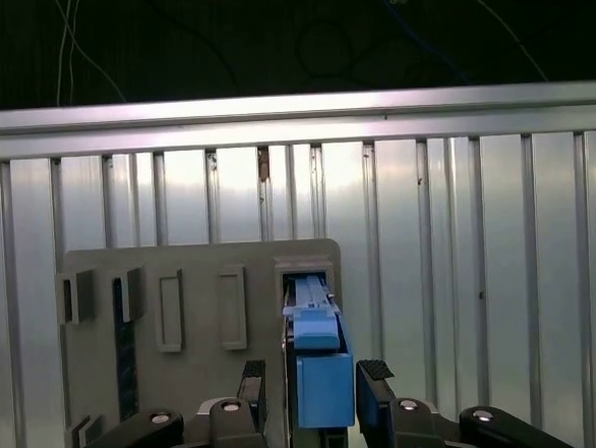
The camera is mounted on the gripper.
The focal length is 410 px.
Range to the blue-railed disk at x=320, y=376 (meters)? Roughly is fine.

About 0.15 meters

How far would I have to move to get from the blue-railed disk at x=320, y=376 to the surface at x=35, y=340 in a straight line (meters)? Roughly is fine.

About 0.27 meters

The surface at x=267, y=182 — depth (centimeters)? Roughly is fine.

About 31 centimeters

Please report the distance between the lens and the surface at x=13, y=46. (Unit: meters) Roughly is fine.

About 1.11 meters

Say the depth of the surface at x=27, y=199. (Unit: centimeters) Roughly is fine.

About 30 centimeters

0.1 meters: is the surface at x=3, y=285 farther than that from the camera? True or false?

True

